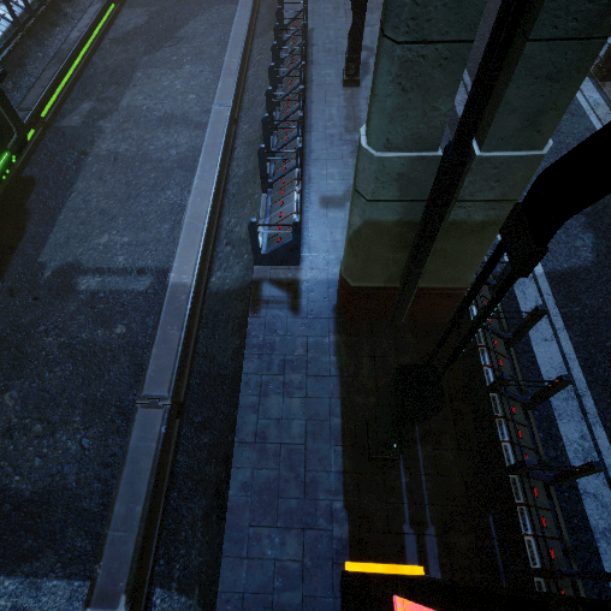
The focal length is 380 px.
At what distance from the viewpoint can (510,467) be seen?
17.4 ft

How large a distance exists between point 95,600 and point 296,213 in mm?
7256

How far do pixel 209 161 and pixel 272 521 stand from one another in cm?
944

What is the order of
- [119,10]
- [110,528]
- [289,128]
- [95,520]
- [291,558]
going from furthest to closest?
[119,10] > [289,128] > [95,520] > [110,528] > [291,558]

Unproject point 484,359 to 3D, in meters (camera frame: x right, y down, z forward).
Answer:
(2.89, 0.89, 6.40)

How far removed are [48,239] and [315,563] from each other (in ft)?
34.3

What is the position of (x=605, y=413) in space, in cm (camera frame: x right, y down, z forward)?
(502, 183, 666)

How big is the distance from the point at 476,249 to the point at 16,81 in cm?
1725

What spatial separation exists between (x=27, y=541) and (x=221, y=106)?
12.6m

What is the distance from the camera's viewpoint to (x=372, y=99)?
14.6ft

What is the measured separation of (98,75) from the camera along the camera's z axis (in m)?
15.4

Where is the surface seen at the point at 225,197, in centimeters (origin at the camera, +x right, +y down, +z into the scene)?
(-235, -309, 1128)

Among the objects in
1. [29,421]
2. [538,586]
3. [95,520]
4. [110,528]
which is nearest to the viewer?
[538,586]

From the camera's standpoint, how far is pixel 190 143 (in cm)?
1283

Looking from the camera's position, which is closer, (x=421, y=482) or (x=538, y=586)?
(x=538, y=586)

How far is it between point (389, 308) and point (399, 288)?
540 millimetres

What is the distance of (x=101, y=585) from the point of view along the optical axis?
5.39 m

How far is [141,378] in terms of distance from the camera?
26.5 feet

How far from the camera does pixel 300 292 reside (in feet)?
26.4

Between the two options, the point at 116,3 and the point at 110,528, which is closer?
the point at 110,528

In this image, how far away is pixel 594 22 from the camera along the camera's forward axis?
3656 mm

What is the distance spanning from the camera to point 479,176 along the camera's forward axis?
4.88 meters
